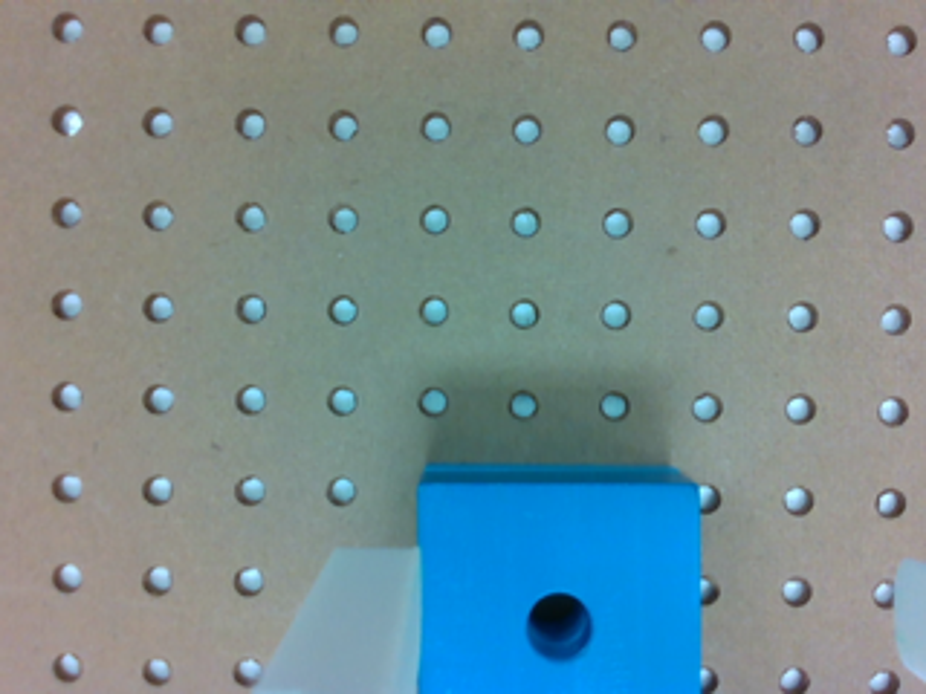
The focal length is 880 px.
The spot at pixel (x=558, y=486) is 3.0 cm above the work surface.
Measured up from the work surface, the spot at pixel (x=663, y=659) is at 3.0 cm.
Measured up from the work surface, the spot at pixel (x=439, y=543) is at 3.0 cm.
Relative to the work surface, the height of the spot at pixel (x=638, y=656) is 3.0 cm.
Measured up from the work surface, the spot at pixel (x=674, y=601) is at 3.0 cm.
